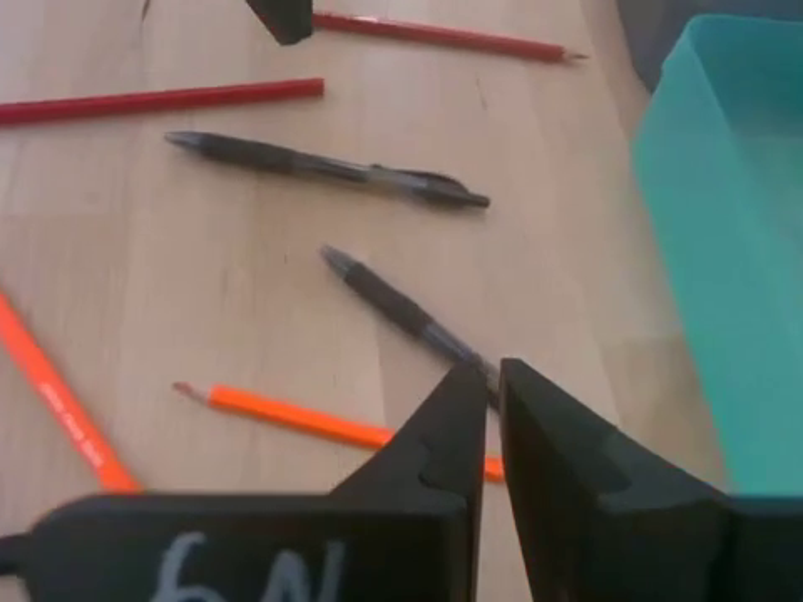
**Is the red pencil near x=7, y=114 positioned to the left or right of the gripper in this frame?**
Left

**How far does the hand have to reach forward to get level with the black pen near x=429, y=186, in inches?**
6.0 in

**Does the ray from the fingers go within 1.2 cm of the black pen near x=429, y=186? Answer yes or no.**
No

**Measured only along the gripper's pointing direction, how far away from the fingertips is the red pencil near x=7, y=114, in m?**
0.144 m

